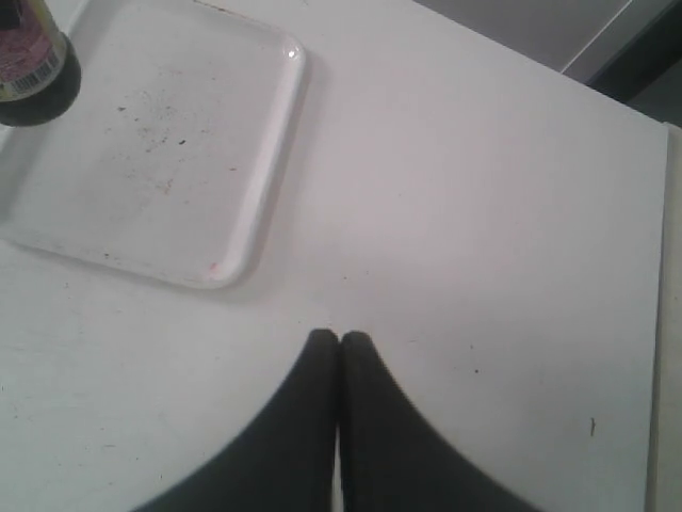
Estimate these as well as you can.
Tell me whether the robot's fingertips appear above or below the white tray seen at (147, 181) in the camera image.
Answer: below
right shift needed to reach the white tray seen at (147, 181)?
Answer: no
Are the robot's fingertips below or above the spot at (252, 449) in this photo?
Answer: above
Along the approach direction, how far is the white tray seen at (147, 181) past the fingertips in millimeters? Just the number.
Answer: 308
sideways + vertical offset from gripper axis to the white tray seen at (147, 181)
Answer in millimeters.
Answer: 148 left / 36 down
